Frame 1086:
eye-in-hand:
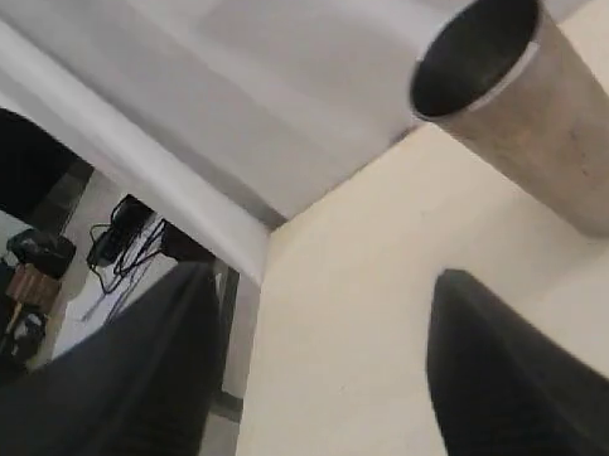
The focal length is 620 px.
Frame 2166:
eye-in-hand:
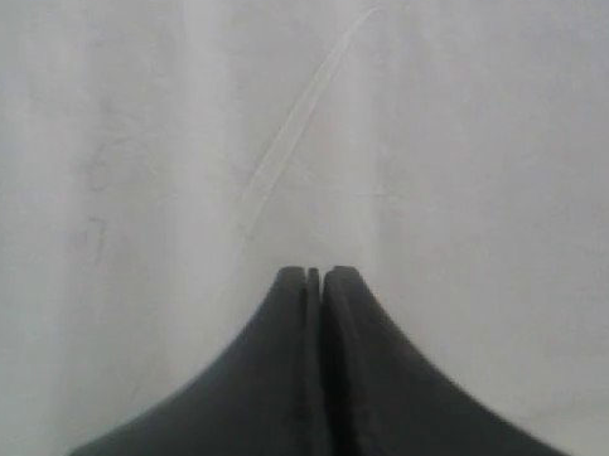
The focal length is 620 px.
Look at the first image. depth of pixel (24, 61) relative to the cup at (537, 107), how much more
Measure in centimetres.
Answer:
23.7 centimeters
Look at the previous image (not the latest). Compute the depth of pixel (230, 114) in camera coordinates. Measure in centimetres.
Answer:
58.9 centimeters
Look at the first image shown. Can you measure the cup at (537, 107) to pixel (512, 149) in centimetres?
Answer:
2.9 centimeters
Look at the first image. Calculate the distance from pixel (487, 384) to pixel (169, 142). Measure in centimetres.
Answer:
55.5 centimeters
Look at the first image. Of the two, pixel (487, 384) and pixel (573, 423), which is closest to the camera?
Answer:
pixel (573, 423)
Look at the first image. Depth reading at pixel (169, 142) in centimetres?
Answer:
61.5 centimeters
